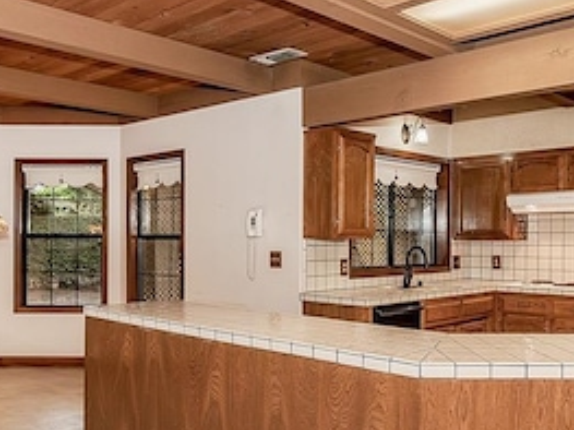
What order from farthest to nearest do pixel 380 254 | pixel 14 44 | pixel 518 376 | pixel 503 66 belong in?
pixel 380 254 → pixel 14 44 → pixel 503 66 → pixel 518 376

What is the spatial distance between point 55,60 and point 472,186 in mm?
3708

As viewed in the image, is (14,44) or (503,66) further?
(14,44)

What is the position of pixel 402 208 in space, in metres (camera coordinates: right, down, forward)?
(1.04, -0.05, 6.06)

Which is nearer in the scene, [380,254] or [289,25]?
[289,25]

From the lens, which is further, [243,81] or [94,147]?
[94,147]

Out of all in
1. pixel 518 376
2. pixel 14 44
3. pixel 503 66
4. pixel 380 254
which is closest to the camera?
pixel 518 376

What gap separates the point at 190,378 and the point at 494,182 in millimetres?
3949

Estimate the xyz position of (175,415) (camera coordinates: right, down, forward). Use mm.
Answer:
(-519, 943, 3139)

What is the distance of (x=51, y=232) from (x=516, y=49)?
15.8 ft

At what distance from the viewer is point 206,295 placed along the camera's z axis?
5.64m

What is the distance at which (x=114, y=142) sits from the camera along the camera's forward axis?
21.9ft

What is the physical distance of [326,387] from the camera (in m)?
2.47

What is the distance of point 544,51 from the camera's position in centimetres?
350

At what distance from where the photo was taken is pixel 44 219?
673 cm

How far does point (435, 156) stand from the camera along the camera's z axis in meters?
6.23

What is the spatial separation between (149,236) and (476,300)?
119 inches

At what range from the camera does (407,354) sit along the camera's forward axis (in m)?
2.29

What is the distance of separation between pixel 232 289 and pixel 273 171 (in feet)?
3.40

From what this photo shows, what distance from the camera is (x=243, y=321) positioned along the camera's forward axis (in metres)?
3.09

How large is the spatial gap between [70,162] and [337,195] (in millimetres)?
3088

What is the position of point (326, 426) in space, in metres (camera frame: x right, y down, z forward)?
(0.15, 0.78, 2.47)

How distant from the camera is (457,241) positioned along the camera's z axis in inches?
255
